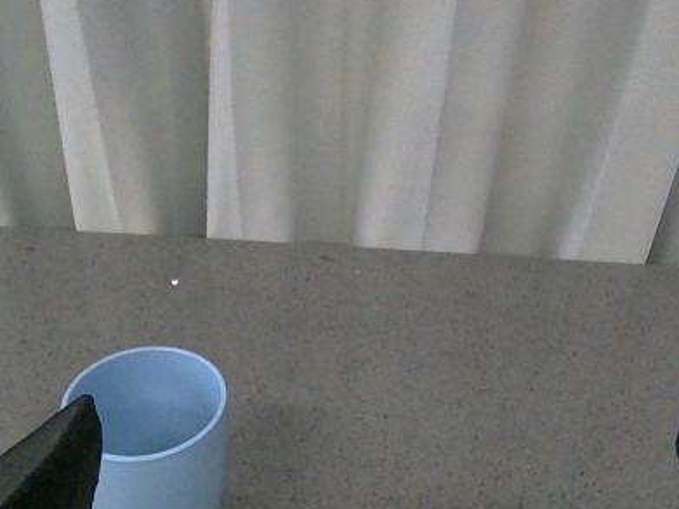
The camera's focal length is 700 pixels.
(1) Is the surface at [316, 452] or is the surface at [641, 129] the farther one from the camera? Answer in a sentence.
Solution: I think the surface at [641, 129].
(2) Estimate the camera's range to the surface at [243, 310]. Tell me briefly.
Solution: 59 cm.
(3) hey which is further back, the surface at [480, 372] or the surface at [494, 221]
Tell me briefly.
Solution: the surface at [494, 221]
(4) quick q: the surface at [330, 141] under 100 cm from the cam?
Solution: yes
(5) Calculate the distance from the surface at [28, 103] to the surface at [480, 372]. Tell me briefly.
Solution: Best guess: 48 cm.
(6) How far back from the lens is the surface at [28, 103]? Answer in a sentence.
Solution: It's roughly 65 cm from the lens.
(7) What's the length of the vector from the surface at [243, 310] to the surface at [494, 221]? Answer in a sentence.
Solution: The distance is about 26 cm.
